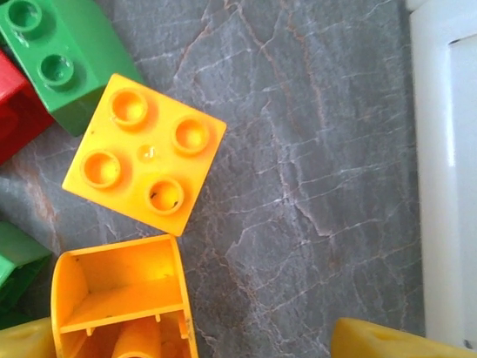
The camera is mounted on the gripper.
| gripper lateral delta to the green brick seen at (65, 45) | 1.5 inches left. |
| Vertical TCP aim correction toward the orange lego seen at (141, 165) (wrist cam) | Up. |
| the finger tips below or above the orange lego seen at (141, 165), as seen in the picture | Below. |
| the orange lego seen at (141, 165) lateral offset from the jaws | 0.6 inches left. |
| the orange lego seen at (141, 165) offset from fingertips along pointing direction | 0.4 inches. |
